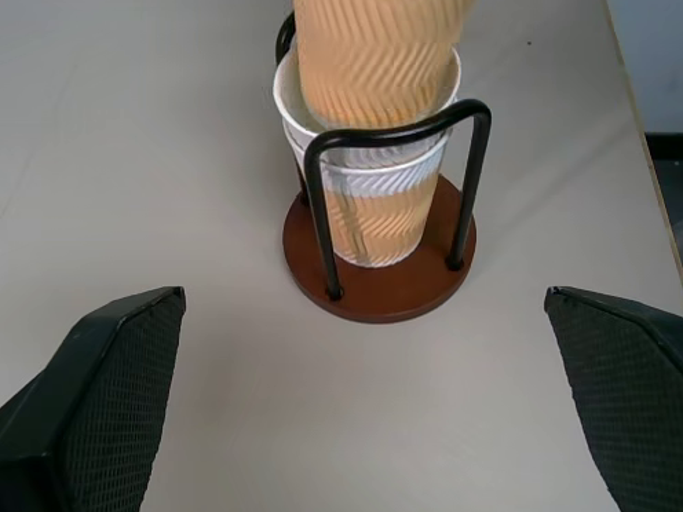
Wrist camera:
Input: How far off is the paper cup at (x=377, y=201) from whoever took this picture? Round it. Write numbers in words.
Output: Twenty-three centimetres.
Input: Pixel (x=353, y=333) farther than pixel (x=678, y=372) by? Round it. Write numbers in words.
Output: Twenty centimetres.
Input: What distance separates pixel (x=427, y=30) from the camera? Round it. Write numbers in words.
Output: Sixteen centimetres.
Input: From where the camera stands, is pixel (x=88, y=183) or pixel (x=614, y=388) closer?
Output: Pixel (x=614, y=388).
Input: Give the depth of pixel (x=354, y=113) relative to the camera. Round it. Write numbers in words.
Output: Nineteen centimetres.
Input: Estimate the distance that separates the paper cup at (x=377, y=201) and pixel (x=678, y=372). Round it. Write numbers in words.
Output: Sixteen centimetres.
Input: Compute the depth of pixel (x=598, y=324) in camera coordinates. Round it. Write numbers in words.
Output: Nine centimetres.
